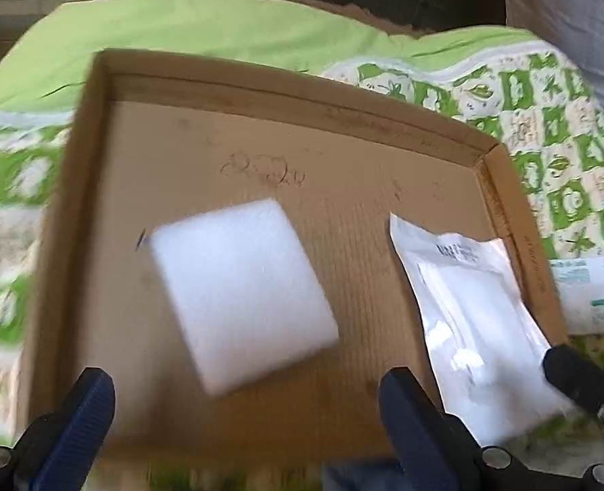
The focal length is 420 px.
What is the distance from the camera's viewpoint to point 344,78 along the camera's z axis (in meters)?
0.311

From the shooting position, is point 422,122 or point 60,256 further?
point 422,122

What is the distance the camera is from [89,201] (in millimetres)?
190

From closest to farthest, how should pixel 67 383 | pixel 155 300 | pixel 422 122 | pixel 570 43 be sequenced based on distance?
pixel 67 383, pixel 155 300, pixel 422 122, pixel 570 43

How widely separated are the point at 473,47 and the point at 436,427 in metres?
0.379

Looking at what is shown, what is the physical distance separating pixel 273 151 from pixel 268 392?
14.3 centimetres

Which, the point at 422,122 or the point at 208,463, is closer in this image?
the point at 208,463

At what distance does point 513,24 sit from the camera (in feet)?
1.847

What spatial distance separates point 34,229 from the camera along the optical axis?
0.180 m

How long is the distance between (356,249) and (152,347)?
127mm

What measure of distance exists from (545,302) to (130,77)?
30.8 centimetres

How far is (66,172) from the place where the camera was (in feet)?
0.523

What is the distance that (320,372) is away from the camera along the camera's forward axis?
0.659 feet

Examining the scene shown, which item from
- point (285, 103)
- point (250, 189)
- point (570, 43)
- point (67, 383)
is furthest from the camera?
point (570, 43)

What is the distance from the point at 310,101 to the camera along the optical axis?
26.0cm

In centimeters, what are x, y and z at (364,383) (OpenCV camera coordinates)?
(3.4, 7.1, 20.8)

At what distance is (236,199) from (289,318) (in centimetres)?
7.6

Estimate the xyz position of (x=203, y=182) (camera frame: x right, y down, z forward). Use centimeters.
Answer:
(-5.4, -3.5, 22.4)

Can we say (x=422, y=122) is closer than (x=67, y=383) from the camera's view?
No

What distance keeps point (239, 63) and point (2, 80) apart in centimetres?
21.1

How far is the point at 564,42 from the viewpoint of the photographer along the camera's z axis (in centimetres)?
42.1

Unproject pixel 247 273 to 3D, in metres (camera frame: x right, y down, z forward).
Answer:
(-0.025, 0.013, 0.189)

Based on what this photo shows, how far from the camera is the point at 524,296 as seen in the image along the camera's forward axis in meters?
0.272
